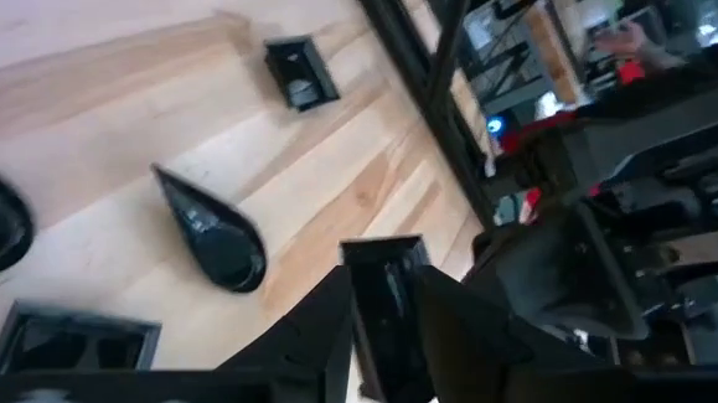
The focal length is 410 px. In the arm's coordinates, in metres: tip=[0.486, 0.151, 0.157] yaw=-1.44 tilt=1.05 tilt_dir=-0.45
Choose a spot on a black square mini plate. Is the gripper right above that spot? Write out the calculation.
Black square mini plate: at (55, 339)
Spot straight below the gripper: (162, 348)
Gap right in the picture ≈ -0.051 m
Gap up in the picture ≈ -0.002 m
Picture right, in the arm's axes = (cos(yaw), sin(yaw)) = (cos(-1.44), sin(-1.44)) = (0.130, -0.991)
Picture up, in the arm's axes = (-sin(yaw), cos(yaw)) = (0.991, 0.130)
Move = gap right × picture right + gap up × picture up = -0.051 × (0.130, -0.991) + (-0.002) × (0.991, 0.130) = (-0.009, 0.050) m
New position = tip + move = (0.486, 0.151) + (-0.009, 0.050) = (0.477, 0.201) m
Distance to move = √((-0.009)² + 0.050²) = 0.051 m
Lined up (within 0.02 m)? 0.051 ≥ 0.02, so no
